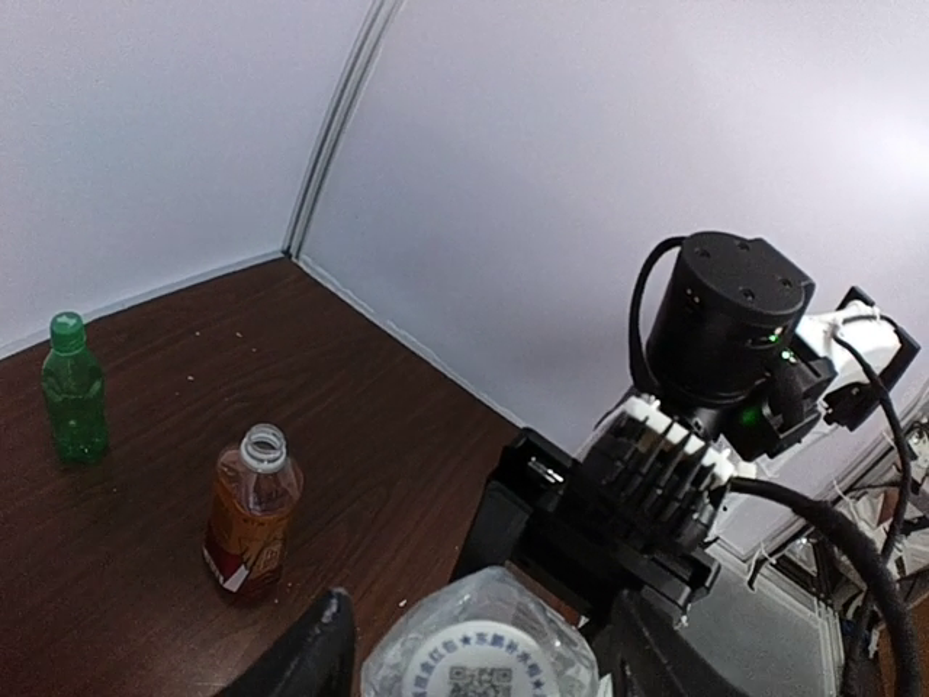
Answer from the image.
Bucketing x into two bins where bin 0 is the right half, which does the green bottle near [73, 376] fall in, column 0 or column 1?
Column 1

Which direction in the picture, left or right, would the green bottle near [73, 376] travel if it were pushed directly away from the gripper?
Left

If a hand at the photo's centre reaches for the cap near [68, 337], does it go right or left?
Left

